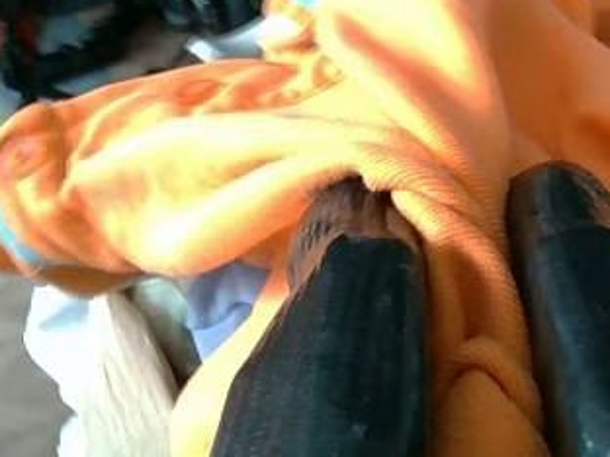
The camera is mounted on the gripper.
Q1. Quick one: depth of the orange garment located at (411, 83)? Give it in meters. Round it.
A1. 0.10 m.

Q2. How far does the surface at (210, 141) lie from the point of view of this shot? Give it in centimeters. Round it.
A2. 12 cm.

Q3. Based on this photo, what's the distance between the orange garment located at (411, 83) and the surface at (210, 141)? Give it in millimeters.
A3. 37 mm.

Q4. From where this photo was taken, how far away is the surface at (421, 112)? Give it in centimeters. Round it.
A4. 9 cm.

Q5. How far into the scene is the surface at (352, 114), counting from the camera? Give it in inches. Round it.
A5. 4 in.

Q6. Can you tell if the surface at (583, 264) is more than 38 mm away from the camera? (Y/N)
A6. Y.

